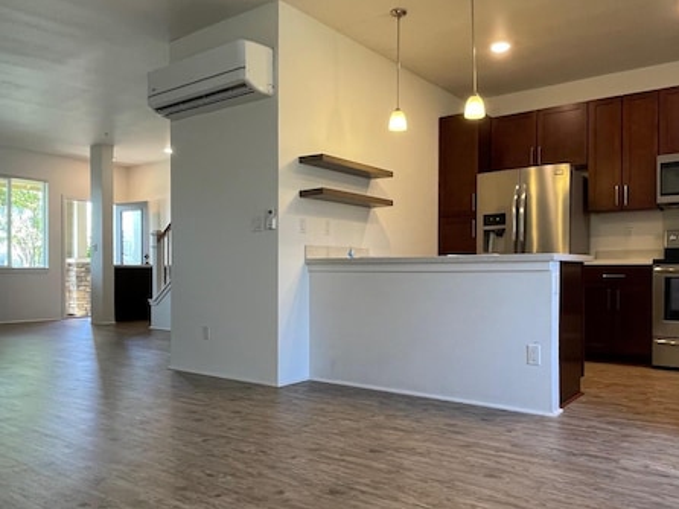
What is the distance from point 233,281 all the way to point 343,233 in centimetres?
98

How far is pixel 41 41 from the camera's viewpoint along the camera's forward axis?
16.3 ft

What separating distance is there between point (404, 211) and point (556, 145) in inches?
65.2

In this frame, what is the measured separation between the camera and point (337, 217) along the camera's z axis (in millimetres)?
4568

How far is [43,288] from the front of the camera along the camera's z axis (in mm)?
9677

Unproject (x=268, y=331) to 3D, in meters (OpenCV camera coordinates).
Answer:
(-0.52, 0.58, 4.12)

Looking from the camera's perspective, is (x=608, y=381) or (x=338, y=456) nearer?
(x=338, y=456)

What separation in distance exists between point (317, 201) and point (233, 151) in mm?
749

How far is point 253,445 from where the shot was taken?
8.93ft

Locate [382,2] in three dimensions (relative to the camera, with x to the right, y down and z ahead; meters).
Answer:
(0.32, -1.84, 4.00)

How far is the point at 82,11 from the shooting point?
4.34 m

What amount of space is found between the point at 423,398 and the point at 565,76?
12.3 ft

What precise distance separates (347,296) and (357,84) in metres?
1.90

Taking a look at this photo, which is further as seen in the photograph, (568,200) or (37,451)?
(568,200)

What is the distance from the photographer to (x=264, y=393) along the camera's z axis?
385 cm

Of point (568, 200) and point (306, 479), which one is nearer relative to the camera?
point (306, 479)

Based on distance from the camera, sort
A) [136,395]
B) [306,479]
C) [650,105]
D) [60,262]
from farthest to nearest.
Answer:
[60,262] > [650,105] > [136,395] > [306,479]

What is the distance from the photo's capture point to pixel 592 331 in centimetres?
490

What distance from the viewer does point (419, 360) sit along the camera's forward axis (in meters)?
3.73

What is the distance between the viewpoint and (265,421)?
3.15 metres

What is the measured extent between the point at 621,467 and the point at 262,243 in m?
2.79

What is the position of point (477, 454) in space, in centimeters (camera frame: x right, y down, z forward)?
(65, 94, 248)

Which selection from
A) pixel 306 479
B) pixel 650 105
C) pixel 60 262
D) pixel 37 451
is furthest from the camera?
pixel 60 262
